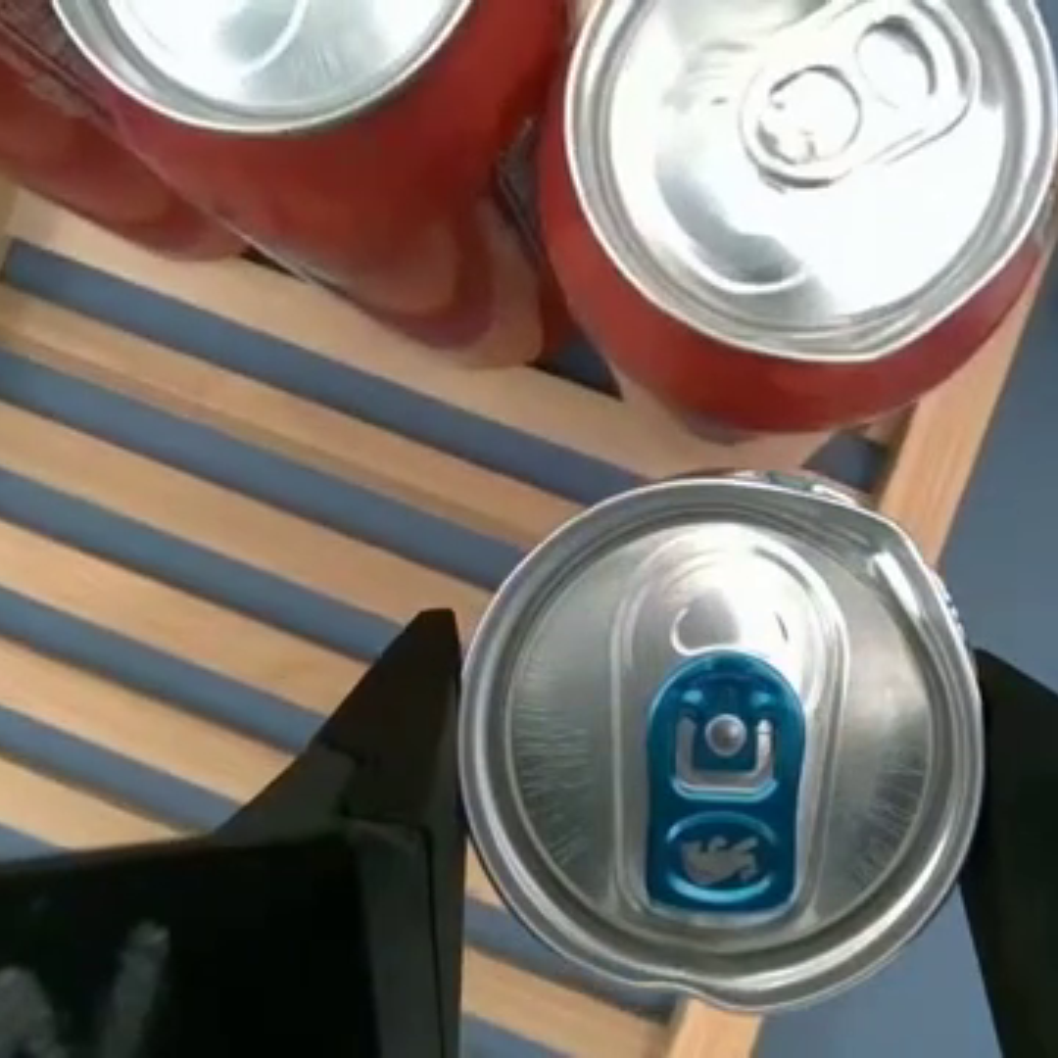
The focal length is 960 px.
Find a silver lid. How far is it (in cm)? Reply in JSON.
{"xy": [721, 721], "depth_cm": 8.6}
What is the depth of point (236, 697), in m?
0.230
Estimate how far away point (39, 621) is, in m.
0.233
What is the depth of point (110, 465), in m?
0.233
